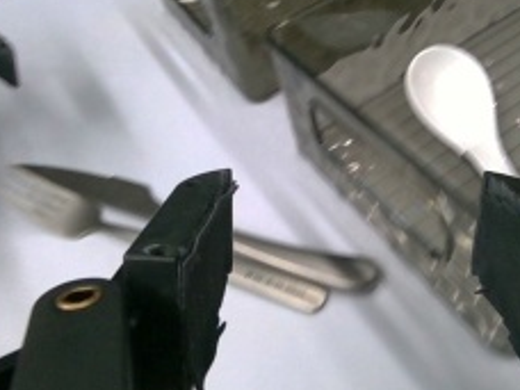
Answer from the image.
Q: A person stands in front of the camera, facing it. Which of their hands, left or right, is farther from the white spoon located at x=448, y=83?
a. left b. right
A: b
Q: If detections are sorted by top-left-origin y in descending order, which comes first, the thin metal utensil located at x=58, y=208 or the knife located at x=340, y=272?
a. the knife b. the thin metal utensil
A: a
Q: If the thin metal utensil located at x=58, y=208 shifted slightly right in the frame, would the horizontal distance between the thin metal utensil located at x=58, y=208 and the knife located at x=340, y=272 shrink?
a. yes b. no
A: a
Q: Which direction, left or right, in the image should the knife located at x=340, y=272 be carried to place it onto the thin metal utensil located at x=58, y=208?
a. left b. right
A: a
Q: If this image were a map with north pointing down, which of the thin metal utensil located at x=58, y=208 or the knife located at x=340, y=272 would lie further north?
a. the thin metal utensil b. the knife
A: b
